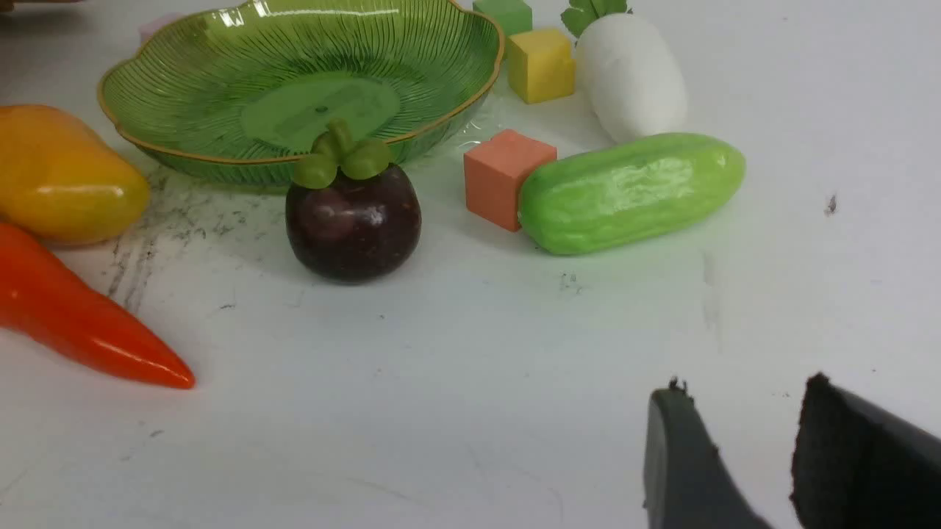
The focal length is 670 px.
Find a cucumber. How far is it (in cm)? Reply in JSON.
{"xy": [625, 193], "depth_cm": 31.1}
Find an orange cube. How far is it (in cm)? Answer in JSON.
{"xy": [501, 162], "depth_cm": 33.5}
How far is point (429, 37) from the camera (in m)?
0.489
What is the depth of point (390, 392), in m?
0.275
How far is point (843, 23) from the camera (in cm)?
51.8
